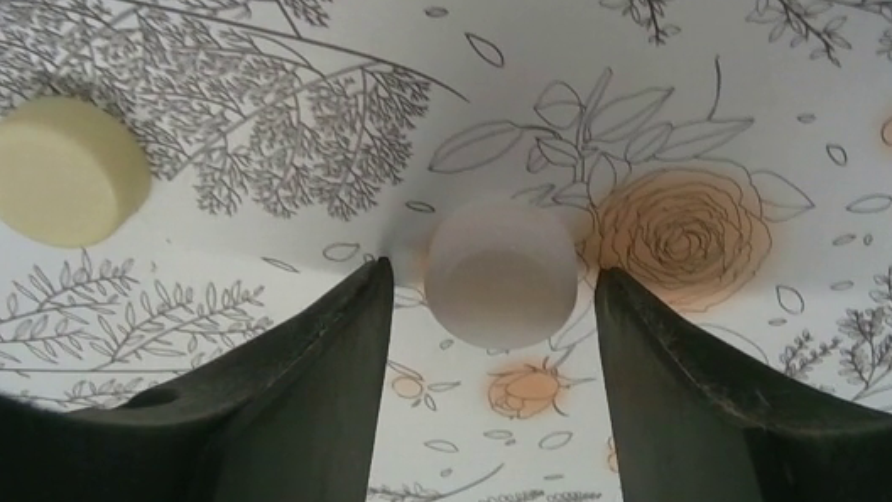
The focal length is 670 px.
In the left-right direction, the yellowish cap at (x=61, y=171) is displaced from the claw by 3.4 in left.
In the left-right direction, the printed orange rose is displaced from the claw by 1.6 in right.
Distance from the fingertips to the white cap at (x=500, y=271): 0.6 in.
The approach depth from the fingertips to the yellowish cap at (x=61, y=171) is about 0.2 in.
